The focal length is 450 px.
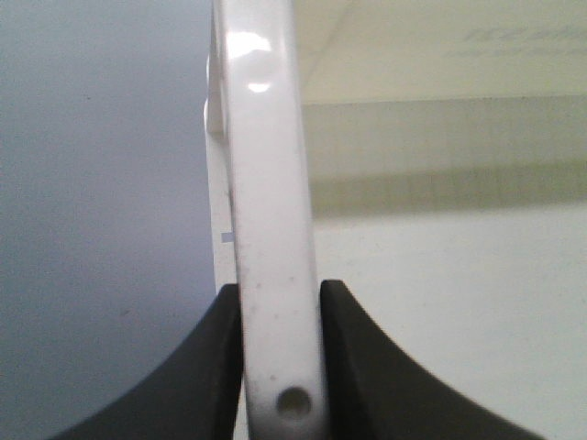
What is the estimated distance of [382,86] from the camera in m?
0.30

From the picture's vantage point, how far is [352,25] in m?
0.19

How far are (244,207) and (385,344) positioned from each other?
0.127 feet

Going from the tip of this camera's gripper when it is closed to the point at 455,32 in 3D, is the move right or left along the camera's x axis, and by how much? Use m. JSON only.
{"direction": "right", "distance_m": 0.085}

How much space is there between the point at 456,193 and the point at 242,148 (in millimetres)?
274

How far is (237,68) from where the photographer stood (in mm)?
97

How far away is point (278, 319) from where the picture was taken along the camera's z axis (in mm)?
90

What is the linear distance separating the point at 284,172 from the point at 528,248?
299mm

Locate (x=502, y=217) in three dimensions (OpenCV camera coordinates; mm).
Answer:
(161, 13, 334)

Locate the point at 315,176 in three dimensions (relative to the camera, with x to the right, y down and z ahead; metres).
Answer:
(0.023, -0.016, 0.318)

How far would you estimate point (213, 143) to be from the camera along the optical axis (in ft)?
1.13

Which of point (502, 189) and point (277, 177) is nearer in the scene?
point (277, 177)

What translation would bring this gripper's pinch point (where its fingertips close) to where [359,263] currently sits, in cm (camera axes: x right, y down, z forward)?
(5.3, 1.4, 19.0)

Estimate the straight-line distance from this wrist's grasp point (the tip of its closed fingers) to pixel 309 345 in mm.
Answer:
31

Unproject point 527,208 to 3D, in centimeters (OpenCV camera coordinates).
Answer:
(18.2, 0.7, 33.9)

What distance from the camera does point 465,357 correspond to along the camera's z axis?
30.7 centimetres

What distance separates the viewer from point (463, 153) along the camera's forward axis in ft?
1.11

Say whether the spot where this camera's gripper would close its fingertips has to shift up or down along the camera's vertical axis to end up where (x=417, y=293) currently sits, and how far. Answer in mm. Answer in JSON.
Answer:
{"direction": "down", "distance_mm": 35}

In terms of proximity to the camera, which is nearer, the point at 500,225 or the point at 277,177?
the point at 277,177

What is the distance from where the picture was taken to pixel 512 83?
0.32 metres

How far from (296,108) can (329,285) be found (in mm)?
47

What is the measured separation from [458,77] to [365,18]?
145mm

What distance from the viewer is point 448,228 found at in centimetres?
32.6

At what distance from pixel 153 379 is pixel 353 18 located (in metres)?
0.16
